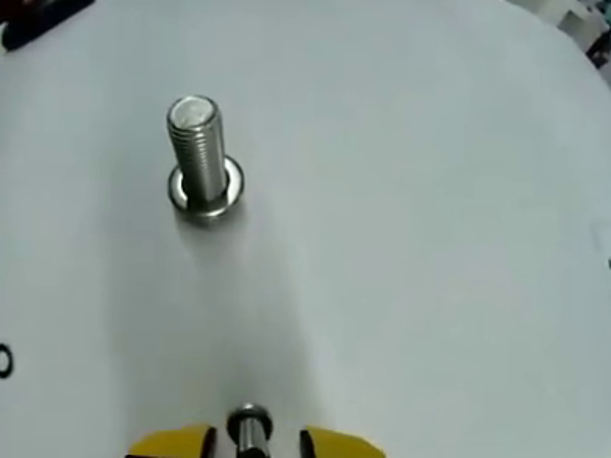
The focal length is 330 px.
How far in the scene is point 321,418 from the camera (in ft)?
0.440

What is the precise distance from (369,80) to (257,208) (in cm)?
13.7

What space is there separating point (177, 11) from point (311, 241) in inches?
9.55

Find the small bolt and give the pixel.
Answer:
(247, 429)

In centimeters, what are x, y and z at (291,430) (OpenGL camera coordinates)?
(-0.3, -8.9, -12.9)

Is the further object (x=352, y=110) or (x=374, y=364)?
(x=352, y=110)

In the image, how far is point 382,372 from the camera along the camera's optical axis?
14.7cm

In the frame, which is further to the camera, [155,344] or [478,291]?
[478,291]

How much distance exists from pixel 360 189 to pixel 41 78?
0.261 metres

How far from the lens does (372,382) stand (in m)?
0.145

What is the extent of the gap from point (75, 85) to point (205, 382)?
0.745 ft

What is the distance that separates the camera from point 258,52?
0.725 ft

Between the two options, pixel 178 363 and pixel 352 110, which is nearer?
pixel 178 363

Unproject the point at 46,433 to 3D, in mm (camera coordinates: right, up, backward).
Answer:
(-125, -98, -102)

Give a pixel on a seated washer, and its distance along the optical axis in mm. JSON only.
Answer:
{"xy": [232, 196], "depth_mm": 150}

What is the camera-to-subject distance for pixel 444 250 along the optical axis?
180 millimetres

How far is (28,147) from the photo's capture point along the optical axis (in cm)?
16.3

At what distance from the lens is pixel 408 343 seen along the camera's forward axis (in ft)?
0.511

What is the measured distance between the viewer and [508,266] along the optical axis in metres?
0.187
